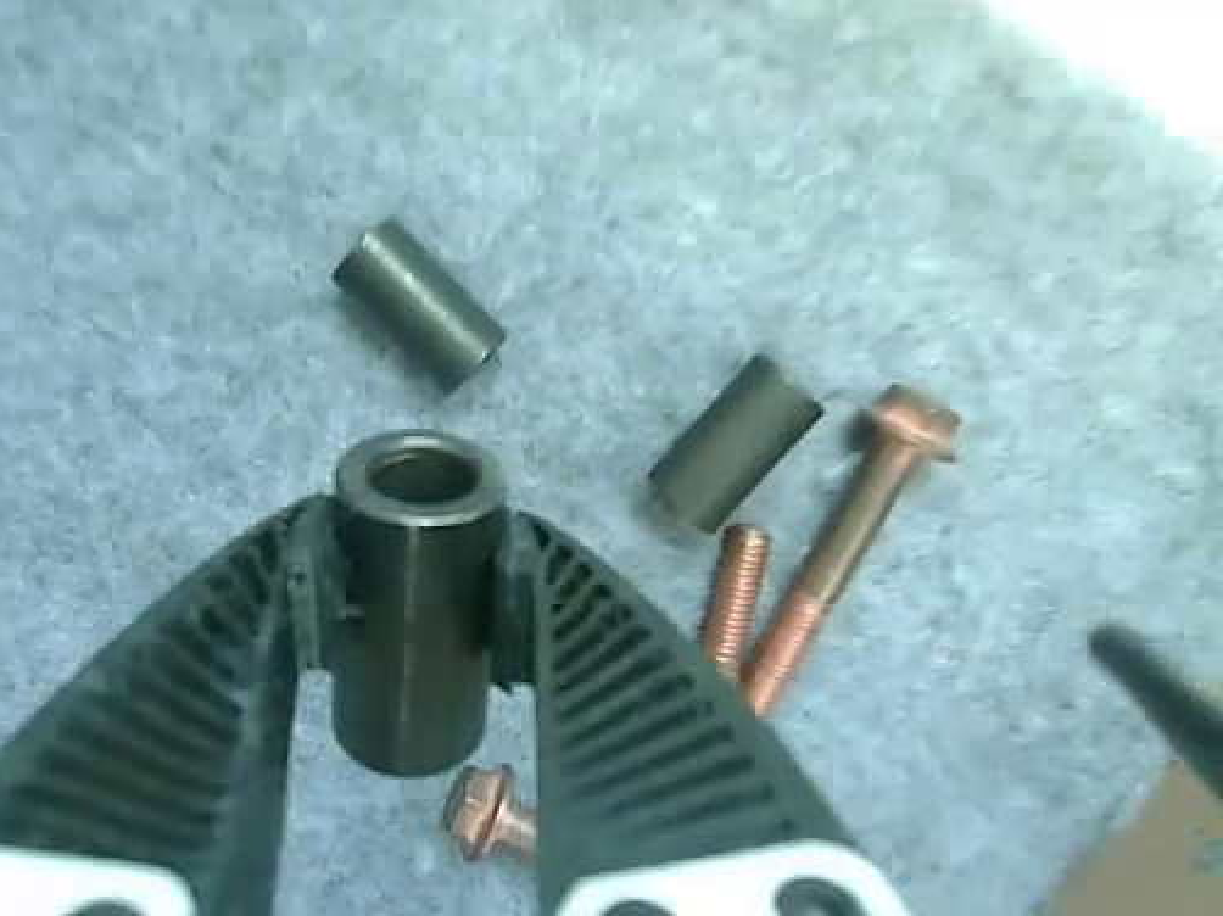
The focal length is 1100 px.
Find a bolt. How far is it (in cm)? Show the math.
Location: (483, 817)
Edges: (489, 771), (489, 851)
Apparent size = 851 - 771 = 80 px
Real size ≈ 1.6 cm
Depth = focal length * real size / apparent size = 1100 * 1.6 / 80 = 22.0 cm
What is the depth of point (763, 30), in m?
0.222
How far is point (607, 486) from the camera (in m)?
0.233
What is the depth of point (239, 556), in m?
0.113
